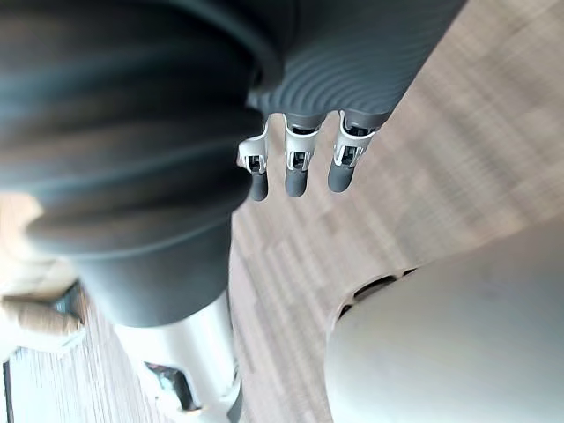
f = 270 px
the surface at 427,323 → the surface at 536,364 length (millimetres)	38
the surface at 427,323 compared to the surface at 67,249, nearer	surface at 67,249
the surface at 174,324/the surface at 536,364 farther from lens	surface at 536,364
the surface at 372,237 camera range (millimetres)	591
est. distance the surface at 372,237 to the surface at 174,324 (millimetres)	580
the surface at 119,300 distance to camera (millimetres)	58
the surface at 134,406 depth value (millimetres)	1064
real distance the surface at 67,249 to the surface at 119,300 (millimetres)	15
